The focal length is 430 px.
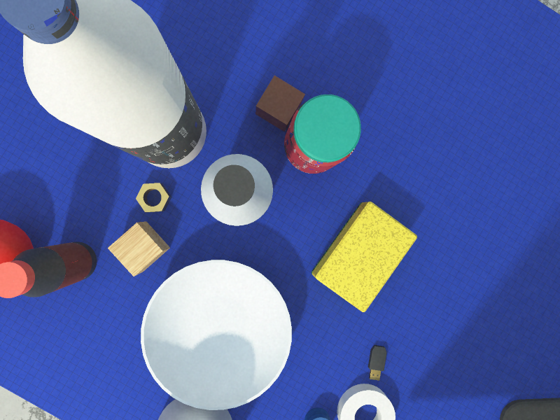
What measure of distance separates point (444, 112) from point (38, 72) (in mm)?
443

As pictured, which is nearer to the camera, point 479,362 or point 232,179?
point 232,179

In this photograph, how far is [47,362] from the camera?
0.490 metres

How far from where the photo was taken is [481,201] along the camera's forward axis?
52.3 centimetres

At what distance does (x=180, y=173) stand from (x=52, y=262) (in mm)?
169

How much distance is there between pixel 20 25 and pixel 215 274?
334 millimetres

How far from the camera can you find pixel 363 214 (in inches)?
18.71

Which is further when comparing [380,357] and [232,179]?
[380,357]

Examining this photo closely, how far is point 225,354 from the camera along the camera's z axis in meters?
0.498

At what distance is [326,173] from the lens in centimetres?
51.2

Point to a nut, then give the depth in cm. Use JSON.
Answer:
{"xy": [144, 194], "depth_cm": 48.5}

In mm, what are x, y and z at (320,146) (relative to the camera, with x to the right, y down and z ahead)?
(39, -60, 403)

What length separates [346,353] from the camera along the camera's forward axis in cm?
51.2

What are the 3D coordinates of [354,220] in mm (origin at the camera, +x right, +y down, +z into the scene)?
(84, 12, 479)

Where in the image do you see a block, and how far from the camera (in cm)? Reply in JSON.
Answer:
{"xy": [138, 248], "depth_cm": 45.7}

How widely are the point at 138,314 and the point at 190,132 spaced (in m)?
0.229

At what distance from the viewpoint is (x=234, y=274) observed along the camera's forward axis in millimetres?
482

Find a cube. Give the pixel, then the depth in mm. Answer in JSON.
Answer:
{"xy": [279, 103], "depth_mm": 469}

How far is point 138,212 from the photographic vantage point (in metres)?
0.497

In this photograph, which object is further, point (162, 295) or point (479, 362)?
point (479, 362)

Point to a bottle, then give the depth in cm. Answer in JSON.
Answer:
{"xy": [236, 190], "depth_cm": 30.9}
